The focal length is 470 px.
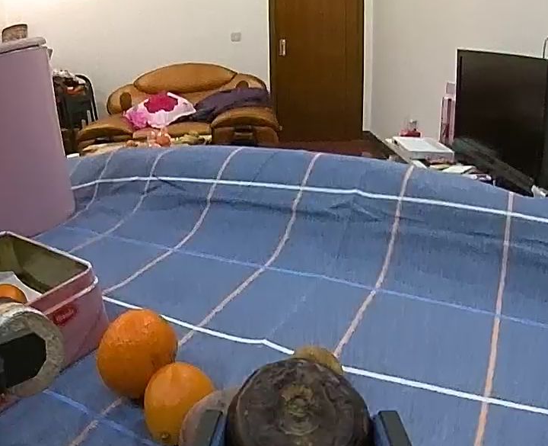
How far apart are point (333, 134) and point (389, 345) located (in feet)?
14.38

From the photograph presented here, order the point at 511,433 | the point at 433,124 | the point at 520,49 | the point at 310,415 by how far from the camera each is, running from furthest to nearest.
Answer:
the point at 433,124, the point at 520,49, the point at 511,433, the point at 310,415

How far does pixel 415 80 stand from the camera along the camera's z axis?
10.170ft

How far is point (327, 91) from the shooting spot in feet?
14.31

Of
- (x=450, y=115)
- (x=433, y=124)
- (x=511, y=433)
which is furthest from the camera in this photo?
(x=433, y=124)

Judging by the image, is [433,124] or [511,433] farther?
[433,124]

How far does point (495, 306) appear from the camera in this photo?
0.30 m

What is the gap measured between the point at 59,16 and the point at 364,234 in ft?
15.17

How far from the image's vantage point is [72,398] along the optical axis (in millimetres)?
226

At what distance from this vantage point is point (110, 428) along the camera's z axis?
205 mm

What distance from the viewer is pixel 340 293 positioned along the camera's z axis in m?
0.32

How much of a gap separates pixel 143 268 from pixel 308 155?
0.18 meters

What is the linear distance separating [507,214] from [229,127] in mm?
3153

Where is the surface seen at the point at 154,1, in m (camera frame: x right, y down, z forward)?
(-1.110, -2.108, 3.943)

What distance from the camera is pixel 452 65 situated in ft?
7.98

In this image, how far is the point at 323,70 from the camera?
429.1cm

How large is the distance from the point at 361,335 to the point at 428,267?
0.308 feet

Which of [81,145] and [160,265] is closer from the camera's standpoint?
[160,265]

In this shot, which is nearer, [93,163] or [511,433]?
[511,433]

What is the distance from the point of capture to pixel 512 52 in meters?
1.76

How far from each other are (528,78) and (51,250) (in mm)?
1611

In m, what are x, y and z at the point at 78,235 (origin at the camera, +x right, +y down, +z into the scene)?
(-0.201, 0.007, 0.451)

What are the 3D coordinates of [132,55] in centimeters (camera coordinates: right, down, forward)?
(-132.9, -161.5, 408.9)
